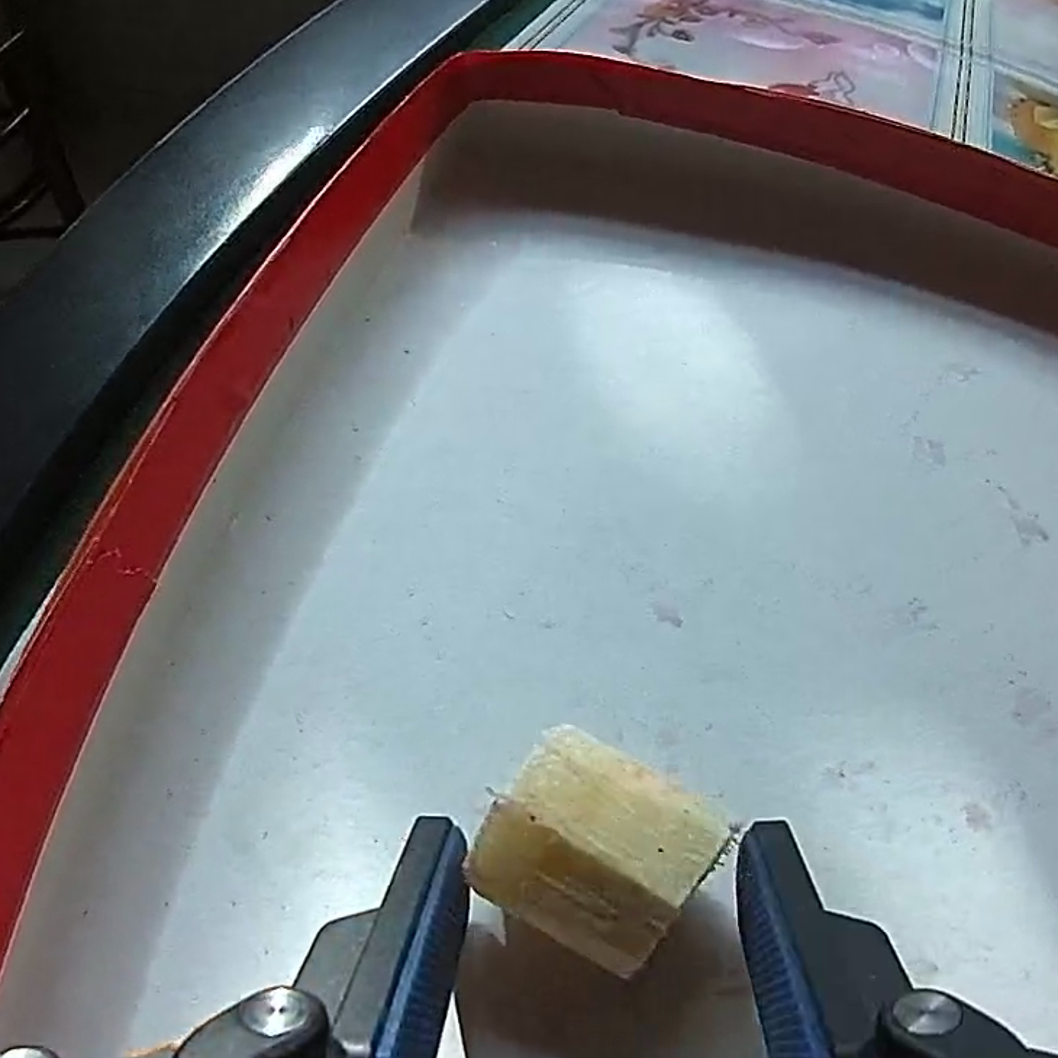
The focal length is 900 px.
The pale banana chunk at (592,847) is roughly 0.026 meters across.
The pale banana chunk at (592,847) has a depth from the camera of 0.109 meters.
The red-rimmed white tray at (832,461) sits 0.174 meters from the camera.
